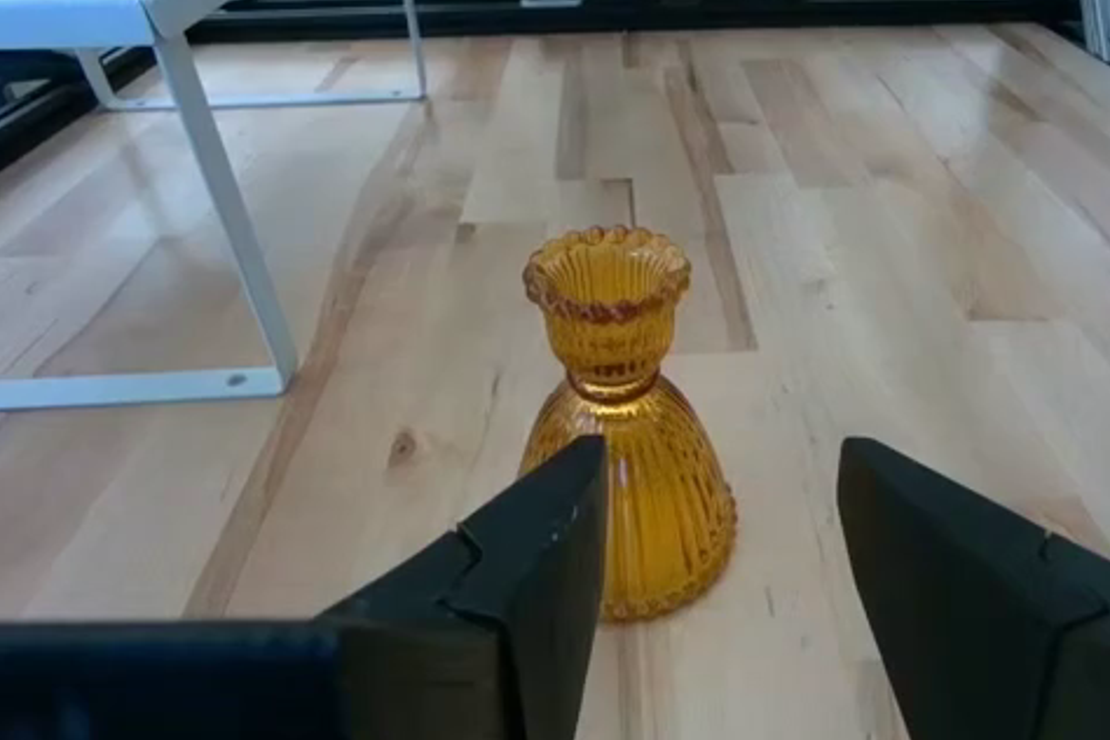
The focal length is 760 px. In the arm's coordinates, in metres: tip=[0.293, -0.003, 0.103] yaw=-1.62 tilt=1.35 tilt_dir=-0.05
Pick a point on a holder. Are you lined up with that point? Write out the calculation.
Holder: at (628, 457)
Spot straight below the gripper: below the image
Gap right in the image: about -0.018 m
Gap up in the image: about 0.059 m
Image right, in the arm's axes = (cos(yaw), sin(yaw)) = (cos(-1.62), sin(-1.62)) = (-0.049, -0.999)
Image up, in the arm's axes = (-sin(yaw), cos(yaw)) = (0.999, -0.049)
Move = gap right * image right + gap up * image up = -0.018 * (-0.049, -0.999) + 0.059 * (0.999, -0.049) = (0.060, 0.015) m
Target = tip + move = (0.293, -0.003) + (0.060, 0.015) = (0.353, 0.012) m
Length of the move = sqrt(0.060^2 + 0.015^2) = 0.062 m
Lined up (within 0.02 m)? 0.062 >= 0.02, so no
